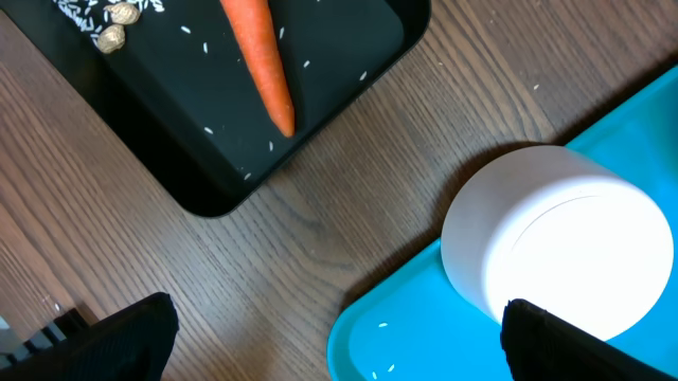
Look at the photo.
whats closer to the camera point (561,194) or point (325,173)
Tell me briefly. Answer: Should be point (561,194).
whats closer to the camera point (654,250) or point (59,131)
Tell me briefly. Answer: Should be point (654,250).
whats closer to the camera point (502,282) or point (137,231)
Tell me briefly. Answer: Should be point (502,282).
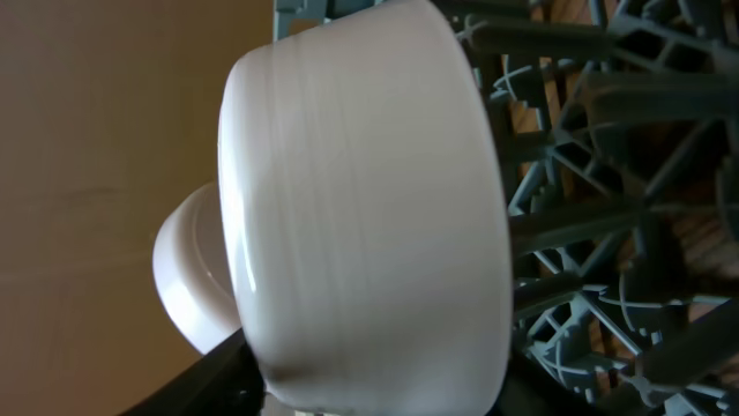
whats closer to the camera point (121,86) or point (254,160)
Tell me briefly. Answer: Should be point (254,160).
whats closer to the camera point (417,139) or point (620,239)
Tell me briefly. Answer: Should be point (417,139).
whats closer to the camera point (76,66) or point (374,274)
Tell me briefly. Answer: Should be point (374,274).
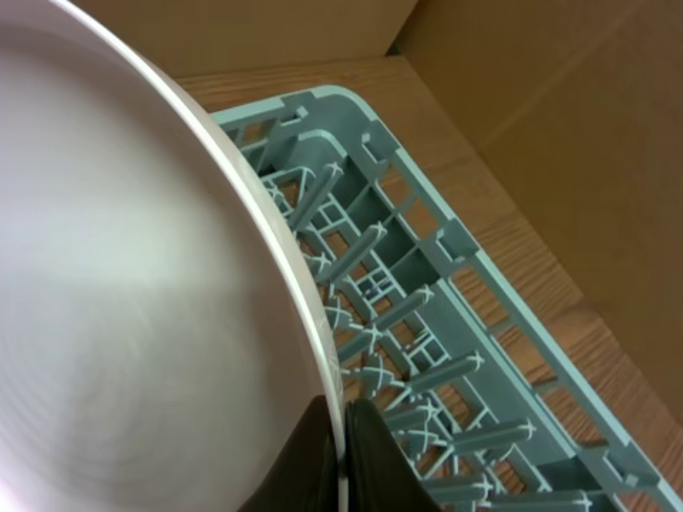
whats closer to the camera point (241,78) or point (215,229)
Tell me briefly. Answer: Should be point (215,229).
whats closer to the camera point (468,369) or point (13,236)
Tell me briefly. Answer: Should be point (13,236).
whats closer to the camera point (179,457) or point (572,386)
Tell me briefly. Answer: Should be point (179,457).
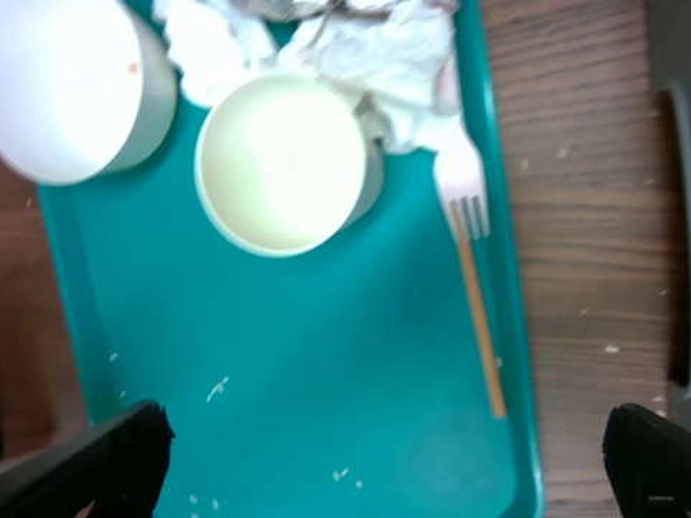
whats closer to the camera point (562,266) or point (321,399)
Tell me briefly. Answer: Should be point (562,266).
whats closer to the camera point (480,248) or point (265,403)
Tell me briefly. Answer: Should be point (480,248).
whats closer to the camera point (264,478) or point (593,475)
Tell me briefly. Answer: Should be point (593,475).
